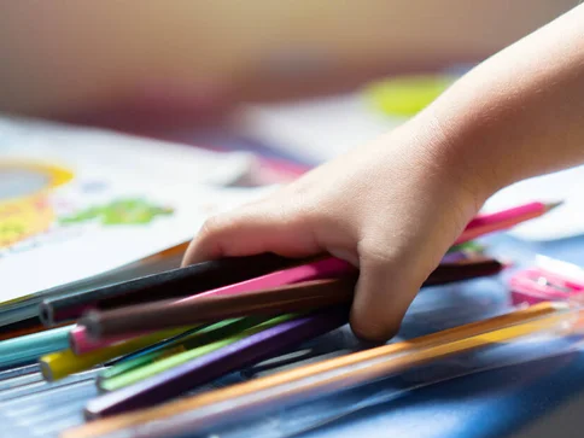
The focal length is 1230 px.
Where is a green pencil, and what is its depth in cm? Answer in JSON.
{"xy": [182, 354], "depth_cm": 36.1}
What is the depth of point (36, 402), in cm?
36.6
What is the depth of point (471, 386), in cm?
38.3
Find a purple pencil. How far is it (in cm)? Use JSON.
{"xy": [217, 363], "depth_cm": 35.7}
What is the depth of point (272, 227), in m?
0.411
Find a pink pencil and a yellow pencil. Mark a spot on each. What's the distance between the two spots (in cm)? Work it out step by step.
Pink pencil: at (333, 267), depth ≈ 40.2 cm
Yellow pencil: at (310, 379), depth ≈ 35.9 cm
Difference across the image ≈ 3.2 cm
Depth difference = 40.2 − 35.9 = 4.3 cm
Straight-line distance = √(difference across the image² + depth difference²) = √(3.2² + 4.3²) = 5.4 cm
